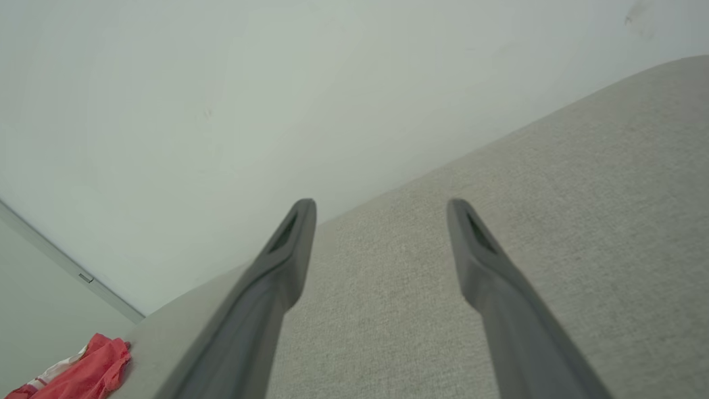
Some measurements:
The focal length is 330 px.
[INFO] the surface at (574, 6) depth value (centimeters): 49.2
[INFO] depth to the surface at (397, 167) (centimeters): 67.9
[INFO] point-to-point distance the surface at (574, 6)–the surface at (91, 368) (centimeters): 96.6
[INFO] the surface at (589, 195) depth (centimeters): 26.7
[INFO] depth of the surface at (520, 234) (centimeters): 27.5
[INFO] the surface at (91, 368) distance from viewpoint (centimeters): 52.9
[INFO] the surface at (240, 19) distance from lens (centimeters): 57.9
